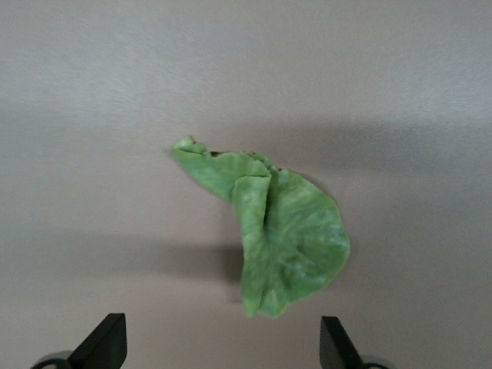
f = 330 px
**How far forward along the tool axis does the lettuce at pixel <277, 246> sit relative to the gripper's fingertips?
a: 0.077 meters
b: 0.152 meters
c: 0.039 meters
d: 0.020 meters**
a

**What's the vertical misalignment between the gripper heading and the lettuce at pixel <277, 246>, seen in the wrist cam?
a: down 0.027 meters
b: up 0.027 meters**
b

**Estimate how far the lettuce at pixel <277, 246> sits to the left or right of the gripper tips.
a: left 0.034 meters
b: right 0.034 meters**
b

